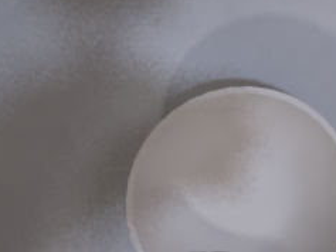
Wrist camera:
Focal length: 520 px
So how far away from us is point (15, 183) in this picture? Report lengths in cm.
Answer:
About 27 centimetres from the camera.
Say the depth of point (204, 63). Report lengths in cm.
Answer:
The camera is 27 centimetres from point (204, 63).
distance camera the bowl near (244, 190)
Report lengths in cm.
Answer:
It's 27 centimetres away.
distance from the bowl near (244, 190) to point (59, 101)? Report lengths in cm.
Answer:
I'd say 11 centimetres.
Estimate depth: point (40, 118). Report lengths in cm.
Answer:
Close to 27 centimetres.
